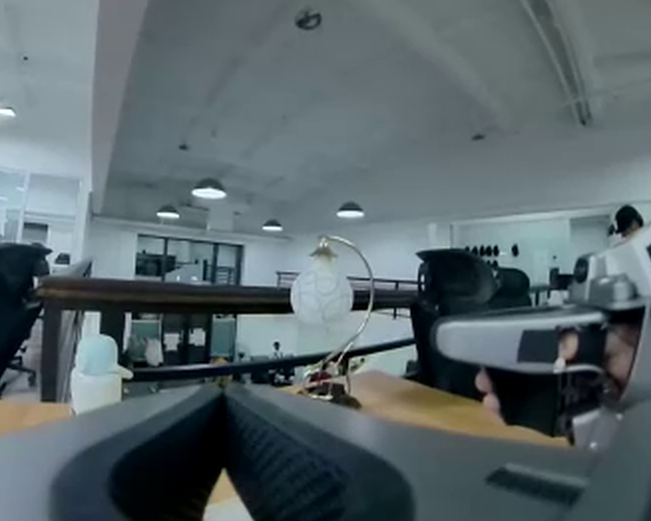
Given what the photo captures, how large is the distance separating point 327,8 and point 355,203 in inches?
178.70

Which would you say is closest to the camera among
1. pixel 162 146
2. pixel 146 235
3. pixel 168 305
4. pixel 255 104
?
pixel 168 305

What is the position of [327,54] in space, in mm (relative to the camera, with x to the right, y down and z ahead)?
(148, -2248, 2968)

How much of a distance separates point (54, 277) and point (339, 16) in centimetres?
317.6

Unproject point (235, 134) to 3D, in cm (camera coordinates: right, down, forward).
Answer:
(-137.7, -208.6, 449.6)

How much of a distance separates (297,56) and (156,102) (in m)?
2.047

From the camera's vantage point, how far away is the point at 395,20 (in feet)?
8.329

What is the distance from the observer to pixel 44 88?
2591mm

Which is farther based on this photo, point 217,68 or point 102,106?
point 217,68

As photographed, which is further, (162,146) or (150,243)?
(150,243)

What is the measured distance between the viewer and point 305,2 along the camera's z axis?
2.243 meters

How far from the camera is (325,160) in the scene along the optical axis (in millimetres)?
5714

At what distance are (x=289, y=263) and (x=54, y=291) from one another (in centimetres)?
660.1

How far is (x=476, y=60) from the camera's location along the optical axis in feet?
10.288

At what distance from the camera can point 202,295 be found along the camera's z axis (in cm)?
71.3

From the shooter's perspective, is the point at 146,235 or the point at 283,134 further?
the point at 146,235

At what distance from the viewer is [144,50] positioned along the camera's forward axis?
7.836 ft

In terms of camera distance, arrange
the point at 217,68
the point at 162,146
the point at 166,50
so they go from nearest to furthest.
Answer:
1. the point at 166,50
2. the point at 217,68
3. the point at 162,146

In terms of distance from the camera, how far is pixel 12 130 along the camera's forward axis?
102.60 inches

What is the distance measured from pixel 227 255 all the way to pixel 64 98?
4.555 m

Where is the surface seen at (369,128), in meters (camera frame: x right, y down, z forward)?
(0.768, -2.061, 4.653)

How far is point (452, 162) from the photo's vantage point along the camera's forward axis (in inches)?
219.86

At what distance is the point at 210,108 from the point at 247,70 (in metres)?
0.967
